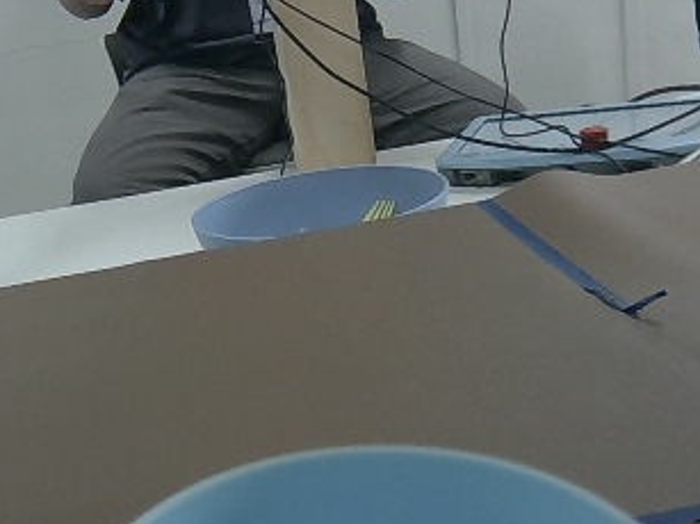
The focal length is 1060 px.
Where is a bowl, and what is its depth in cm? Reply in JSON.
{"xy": [299, 203], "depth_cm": 88.9}
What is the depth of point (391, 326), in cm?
53.0
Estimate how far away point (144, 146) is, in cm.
145.0
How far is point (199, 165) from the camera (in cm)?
148.7
